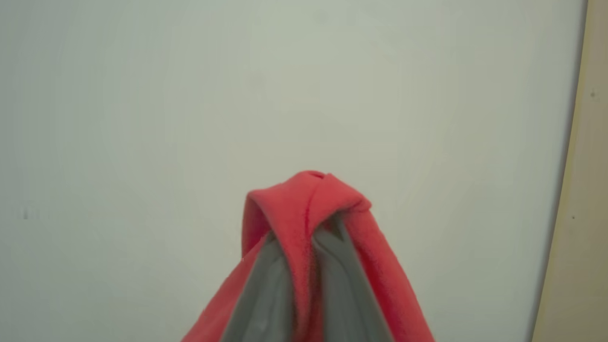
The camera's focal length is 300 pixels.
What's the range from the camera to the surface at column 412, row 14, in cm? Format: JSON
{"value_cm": 59}
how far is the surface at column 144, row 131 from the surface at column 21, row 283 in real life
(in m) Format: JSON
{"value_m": 0.28}
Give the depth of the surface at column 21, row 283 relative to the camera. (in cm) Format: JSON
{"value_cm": 42}
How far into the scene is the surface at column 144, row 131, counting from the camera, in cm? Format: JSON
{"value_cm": 47}
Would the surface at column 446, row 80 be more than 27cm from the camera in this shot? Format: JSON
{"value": true}
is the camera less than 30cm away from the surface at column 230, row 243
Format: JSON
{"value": false}
